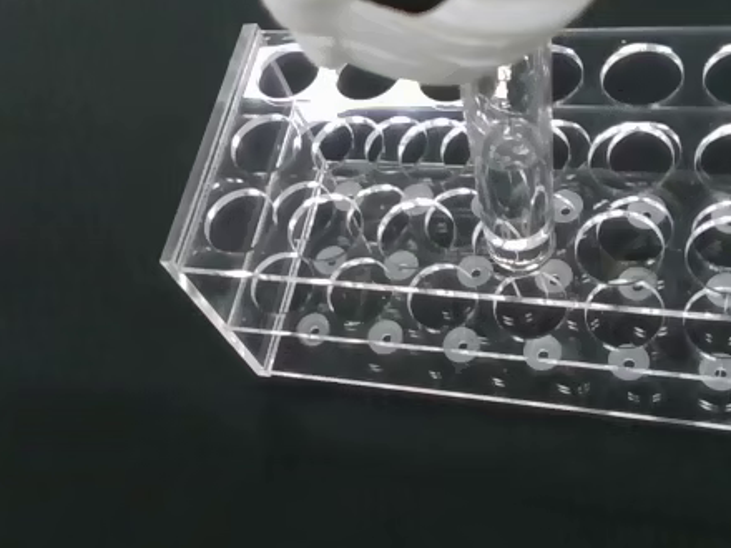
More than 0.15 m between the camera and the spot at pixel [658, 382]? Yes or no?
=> yes
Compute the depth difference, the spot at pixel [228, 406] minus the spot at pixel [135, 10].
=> -0.097 m
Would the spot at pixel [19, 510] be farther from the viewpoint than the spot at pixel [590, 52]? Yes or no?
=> yes
